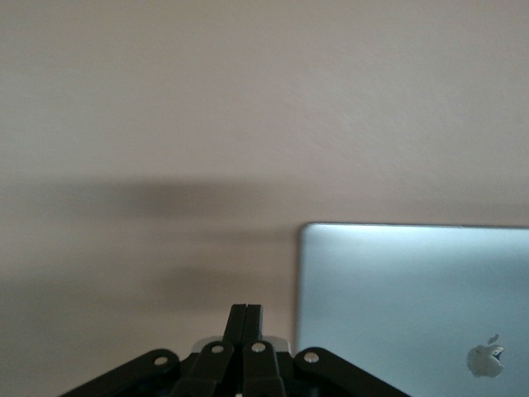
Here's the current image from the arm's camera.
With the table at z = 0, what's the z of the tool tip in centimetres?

Roughly 9.1 cm

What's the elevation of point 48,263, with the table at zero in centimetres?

Roughly 0.0 cm

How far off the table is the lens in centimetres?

Roughly 24.5 cm

